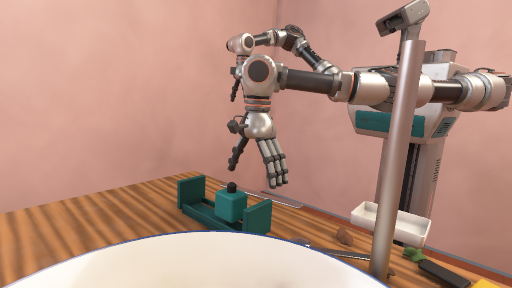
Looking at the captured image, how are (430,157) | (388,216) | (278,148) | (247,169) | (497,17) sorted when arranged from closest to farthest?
(388,216) < (278,148) < (430,157) < (497,17) < (247,169)

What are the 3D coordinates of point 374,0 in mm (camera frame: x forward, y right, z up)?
(2010, 923, 1117)

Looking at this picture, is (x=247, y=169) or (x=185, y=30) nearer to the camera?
(x=185, y=30)

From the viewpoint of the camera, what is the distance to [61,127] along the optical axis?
1380 mm

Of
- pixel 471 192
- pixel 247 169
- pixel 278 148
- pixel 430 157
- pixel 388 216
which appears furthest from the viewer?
pixel 247 169

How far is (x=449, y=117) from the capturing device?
873 millimetres

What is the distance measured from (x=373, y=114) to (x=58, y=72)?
1.534 metres

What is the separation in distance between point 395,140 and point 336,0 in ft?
7.476

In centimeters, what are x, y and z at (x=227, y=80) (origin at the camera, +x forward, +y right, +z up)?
(223.1, -24.6, 54.9)

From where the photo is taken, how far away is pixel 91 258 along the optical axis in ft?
1.201

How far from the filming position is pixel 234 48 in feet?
3.577

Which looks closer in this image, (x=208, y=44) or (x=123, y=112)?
(x=123, y=112)

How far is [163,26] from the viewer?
1.720m

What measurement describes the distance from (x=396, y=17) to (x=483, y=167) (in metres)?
1.422

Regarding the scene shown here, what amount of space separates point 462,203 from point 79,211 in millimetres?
2214

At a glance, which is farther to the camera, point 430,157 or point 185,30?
point 185,30

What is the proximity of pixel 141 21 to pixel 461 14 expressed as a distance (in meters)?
2.061

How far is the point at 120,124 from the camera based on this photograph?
160.9 cm

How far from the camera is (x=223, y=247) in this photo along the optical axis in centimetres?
43.6

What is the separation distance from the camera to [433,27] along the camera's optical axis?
1.791 m

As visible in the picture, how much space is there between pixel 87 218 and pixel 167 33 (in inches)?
56.44

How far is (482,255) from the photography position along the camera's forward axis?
1751 mm

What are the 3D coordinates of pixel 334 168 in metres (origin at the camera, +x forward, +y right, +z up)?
(2.368, 0.720, -0.225)
